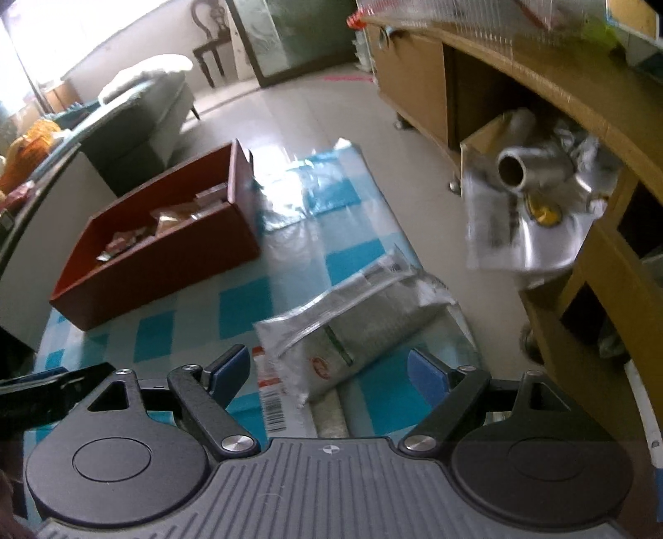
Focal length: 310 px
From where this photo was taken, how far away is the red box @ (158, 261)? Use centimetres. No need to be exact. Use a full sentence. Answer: In this image, the depth of the red box @ (158, 261) is roughly 27 centimetres.
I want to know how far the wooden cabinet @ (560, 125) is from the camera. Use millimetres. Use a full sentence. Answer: Seen from the camera, the wooden cabinet @ (560, 125) lies at a depth of 386 millimetres.
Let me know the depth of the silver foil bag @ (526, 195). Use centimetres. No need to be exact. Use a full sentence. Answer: The distance from the camera to the silver foil bag @ (526, 195) is 35 centimetres.
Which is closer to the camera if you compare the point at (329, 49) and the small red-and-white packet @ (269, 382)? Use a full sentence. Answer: Between the point at (329, 49) and the small red-and-white packet @ (269, 382), the one that comes first in depth is the small red-and-white packet @ (269, 382).
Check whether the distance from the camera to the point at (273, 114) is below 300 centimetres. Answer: Yes.
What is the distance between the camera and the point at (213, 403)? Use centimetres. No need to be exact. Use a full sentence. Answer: The point at (213, 403) has a depth from the camera of 7 centimetres.
